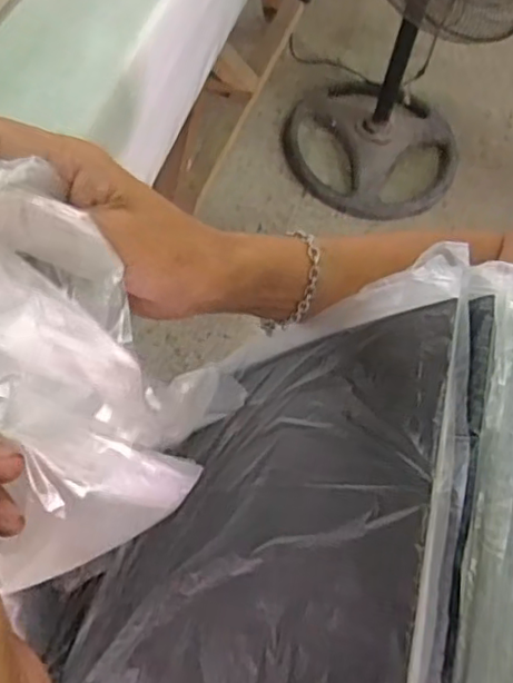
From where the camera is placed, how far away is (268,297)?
1.115 ft

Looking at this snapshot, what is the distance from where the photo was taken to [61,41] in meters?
0.538

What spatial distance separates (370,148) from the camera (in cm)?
136.8

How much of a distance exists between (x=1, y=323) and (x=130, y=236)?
0.234 ft

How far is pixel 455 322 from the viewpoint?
29.0 cm

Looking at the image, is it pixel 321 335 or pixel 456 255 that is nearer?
pixel 456 255

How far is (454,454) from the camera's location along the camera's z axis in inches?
10.58

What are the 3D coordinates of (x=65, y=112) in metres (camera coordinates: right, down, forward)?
(-0.151, -0.182, 0.518)

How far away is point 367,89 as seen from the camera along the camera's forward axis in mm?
1563

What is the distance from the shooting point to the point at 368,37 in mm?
1517

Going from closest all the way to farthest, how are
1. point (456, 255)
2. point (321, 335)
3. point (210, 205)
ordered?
point (456, 255)
point (321, 335)
point (210, 205)

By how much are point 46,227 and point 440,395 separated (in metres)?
0.166

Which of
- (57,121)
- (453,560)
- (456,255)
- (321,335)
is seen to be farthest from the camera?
(57,121)

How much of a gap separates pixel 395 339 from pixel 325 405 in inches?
1.95

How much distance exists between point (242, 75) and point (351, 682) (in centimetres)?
116.5

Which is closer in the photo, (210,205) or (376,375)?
(376,375)

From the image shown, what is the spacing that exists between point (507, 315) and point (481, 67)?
4.680ft

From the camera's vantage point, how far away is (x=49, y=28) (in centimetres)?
54.2

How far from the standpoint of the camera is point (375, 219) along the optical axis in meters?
1.383

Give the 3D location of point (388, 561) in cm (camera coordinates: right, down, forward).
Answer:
(4.8, 7.7, 26.9)

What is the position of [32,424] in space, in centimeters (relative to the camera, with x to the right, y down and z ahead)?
(-7.4, 2.5, 23.2)

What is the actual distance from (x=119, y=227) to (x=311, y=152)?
4.081 ft
